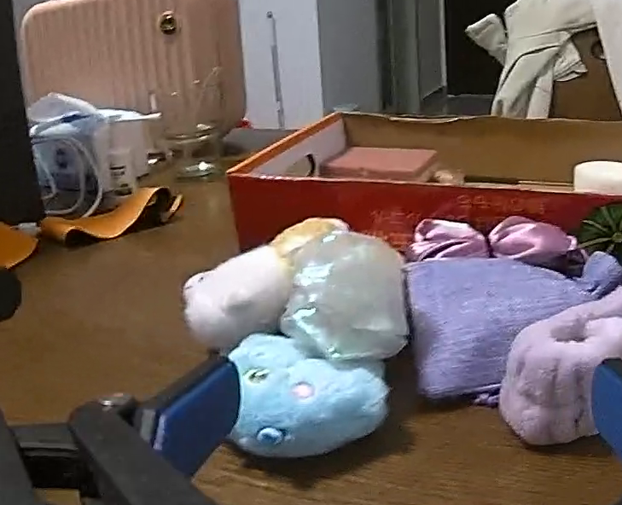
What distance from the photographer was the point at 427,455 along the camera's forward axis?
10.92 inches

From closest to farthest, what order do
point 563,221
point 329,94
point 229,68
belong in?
1. point 563,221
2. point 229,68
3. point 329,94

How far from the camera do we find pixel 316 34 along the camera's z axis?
2.881 meters

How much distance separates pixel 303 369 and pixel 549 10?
3.737ft

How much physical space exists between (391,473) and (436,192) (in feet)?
0.665

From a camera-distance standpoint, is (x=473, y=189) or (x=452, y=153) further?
(x=452, y=153)

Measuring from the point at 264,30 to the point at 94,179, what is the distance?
247.8 centimetres

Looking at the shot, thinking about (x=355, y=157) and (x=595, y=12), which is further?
(x=595, y=12)

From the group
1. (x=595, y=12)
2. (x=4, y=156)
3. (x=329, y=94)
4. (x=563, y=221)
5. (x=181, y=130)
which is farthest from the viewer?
(x=329, y=94)

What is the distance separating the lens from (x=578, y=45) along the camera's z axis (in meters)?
1.150

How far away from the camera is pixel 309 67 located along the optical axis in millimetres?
2964

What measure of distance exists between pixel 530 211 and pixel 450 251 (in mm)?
60

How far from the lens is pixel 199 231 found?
574mm

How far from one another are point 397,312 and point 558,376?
86 millimetres

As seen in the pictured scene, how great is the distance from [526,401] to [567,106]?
107.4 centimetres

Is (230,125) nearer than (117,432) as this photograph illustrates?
No

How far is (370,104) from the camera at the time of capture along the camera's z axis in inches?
141.08

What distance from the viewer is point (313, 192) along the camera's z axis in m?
0.450

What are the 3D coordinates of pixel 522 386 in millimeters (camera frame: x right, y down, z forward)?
(90, 59, 261)

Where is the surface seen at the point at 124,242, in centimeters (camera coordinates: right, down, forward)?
(-17.1, -0.7, 56.5)

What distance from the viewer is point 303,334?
0.302 metres

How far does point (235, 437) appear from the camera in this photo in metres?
0.277

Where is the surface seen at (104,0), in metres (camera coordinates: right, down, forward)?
(-0.279, -0.318, 0.751)
